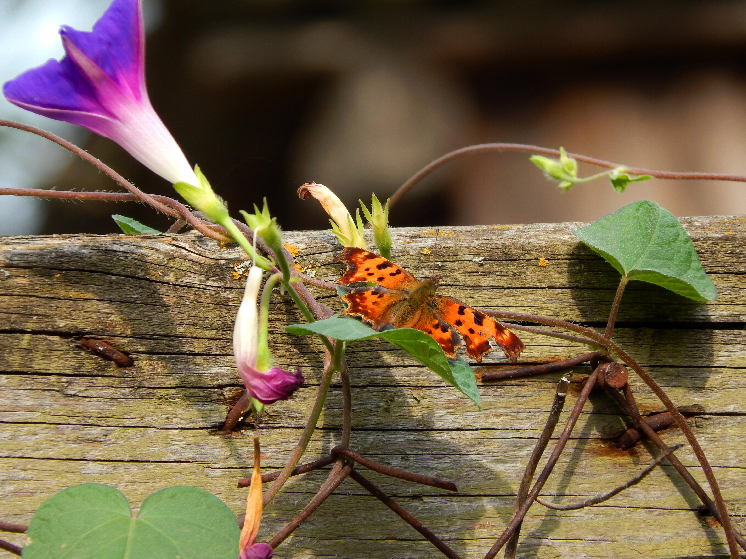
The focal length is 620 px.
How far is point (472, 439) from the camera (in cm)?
15.2
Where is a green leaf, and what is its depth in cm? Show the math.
Location: (401, 341)
Opposite edges: (286, 326), (476, 381)
Size in the image = sqrt((476 - 286)^2 + (381 - 326)^2) = 198 px
True size: about 3.9 cm
Depth = focal length * true size / size in the image = 620 * 3.9 / 198 = 12.2 cm
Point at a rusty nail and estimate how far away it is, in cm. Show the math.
Location: (637, 435)
Opposite edges: (616, 446), (672, 415)
Size in the image = sqrt((672 - 616)^2 + (446 - 415)^2) = 64 px
True size: about 1.6 cm
Depth = focal length * true size / size in the image = 620 * 1.6 / 64 = 15.5 cm
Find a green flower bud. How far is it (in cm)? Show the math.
Location: (268, 234)
Opposite edges: (254, 204), (289, 278)
Size in the image = sqrt((289 - 254)^2 + (278 - 204)^2) = 82 px
True size: about 1.6 cm
Depth = focal length * true size / size in the image = 620 * 1.6 / 82 = 12.1 cm
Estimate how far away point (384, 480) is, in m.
0.149
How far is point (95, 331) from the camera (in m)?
0.147
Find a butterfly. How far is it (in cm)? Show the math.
Location: (418, 306)
Opposite edges: (333, 260), (519, 354)
Size in the image = sqrt((519 - 333)^2 + (354 - 260)^2) = 208 px
True size: about 5.1 cm
Depth = focal length * true size / size in the image = 620 * 5.1 / 208 = 15.2 cm
